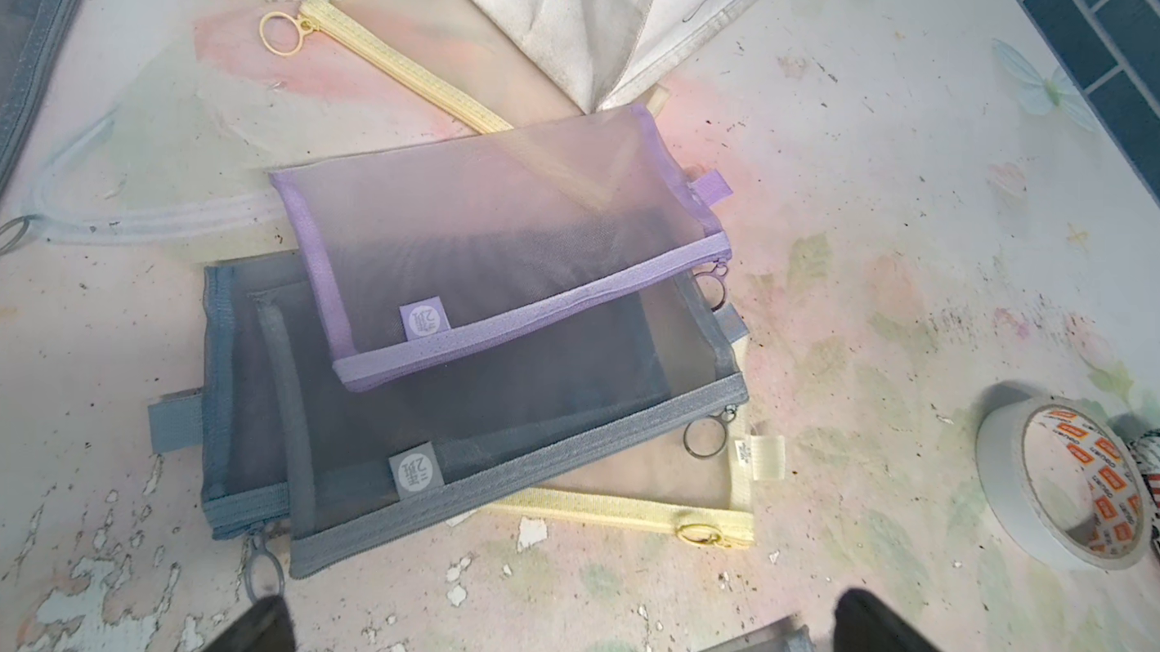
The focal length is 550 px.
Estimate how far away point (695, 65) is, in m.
0.414
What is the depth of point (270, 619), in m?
0.088
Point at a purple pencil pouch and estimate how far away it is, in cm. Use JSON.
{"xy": [463, 241], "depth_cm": 31.4}
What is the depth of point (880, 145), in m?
0.431
